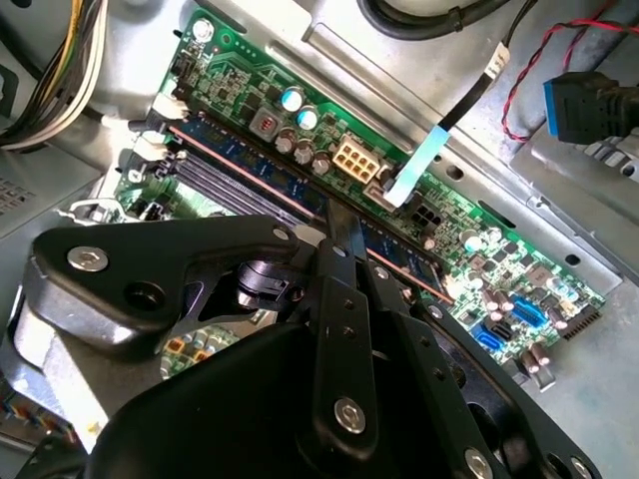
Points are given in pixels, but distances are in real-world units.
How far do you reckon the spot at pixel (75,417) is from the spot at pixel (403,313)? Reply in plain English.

Best guess: 7.2 centimetres.

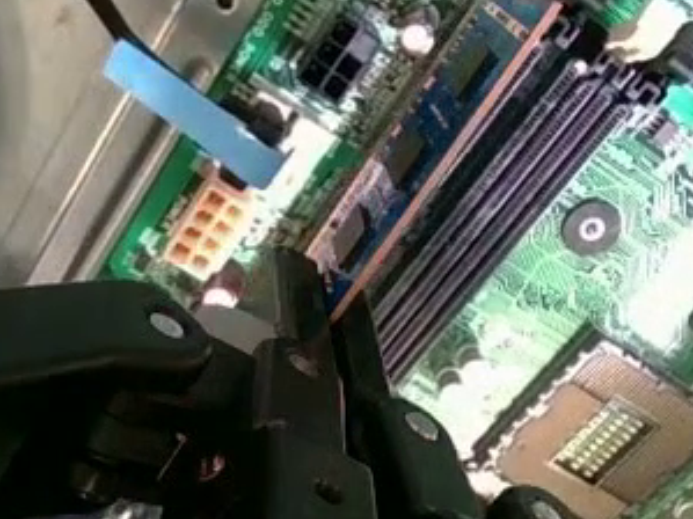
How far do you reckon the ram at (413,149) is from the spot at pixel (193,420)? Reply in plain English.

Best guess: 7.5 centimetres.

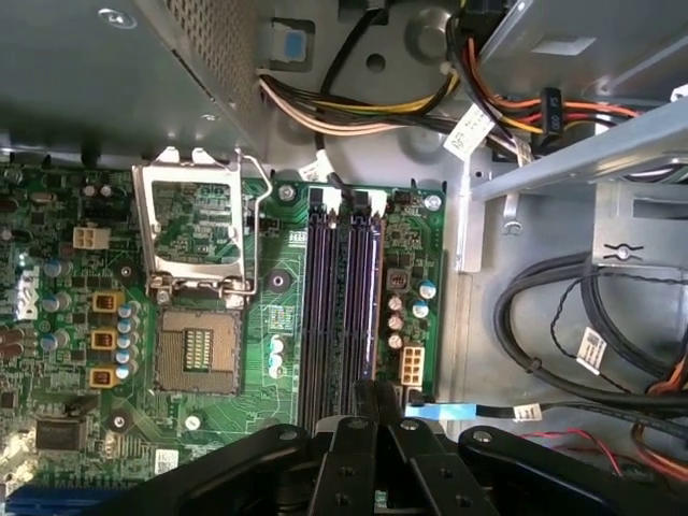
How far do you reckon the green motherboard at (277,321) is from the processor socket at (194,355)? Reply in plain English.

Best guess: 4.5 centimetres.

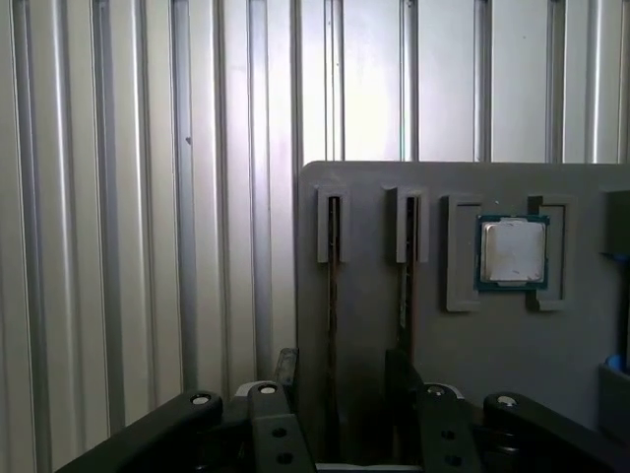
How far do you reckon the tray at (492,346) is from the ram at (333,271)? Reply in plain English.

Best guess: 9.5 centimetres.

